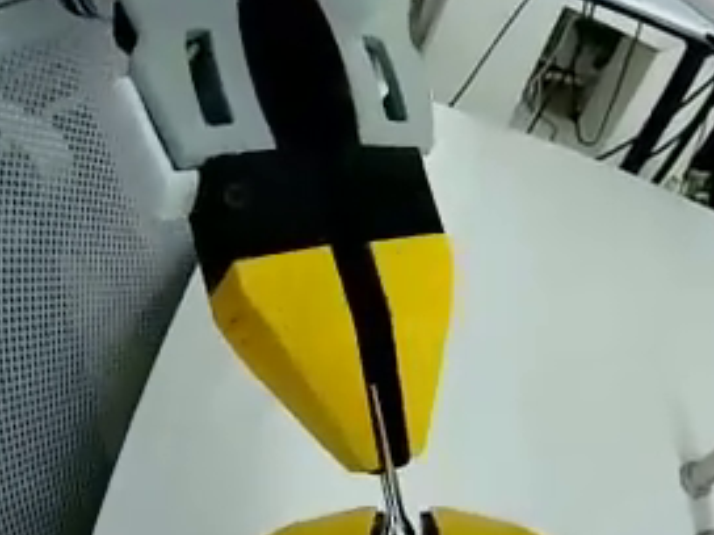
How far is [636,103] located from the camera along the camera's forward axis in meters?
1.882

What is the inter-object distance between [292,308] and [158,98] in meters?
0.050

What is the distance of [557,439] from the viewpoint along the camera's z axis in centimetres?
28.3

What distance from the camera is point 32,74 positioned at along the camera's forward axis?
199 mm

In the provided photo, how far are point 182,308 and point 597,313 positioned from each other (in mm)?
273

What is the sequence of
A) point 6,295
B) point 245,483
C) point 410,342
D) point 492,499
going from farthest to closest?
point 492,499
point 245,483
point 6,295
point 410,342

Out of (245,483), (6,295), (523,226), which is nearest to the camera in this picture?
(6,295)

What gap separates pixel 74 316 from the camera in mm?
230

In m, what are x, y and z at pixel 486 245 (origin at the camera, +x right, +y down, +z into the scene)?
(0.092, -0.016, 0.386)

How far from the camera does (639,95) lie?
73.28 inches

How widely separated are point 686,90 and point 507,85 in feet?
4.240

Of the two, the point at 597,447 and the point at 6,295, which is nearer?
the point at 6,295

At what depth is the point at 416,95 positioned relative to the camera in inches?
5.29

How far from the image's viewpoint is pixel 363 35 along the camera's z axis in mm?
133

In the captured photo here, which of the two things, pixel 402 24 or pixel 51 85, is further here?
pixel 51 85

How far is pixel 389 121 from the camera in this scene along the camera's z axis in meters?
0.129

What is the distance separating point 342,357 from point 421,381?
0.060ft

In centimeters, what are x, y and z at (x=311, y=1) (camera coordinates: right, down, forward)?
(-1.2, -6.8, 13.0)

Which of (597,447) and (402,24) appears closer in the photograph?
(402,24)

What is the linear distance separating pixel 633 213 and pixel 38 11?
19.74 inches

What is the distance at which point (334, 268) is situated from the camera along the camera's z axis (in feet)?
0.350

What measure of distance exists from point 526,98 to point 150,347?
231.3cm

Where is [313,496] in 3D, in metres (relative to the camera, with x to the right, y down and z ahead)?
(-0.019, 0.101, 0.229)
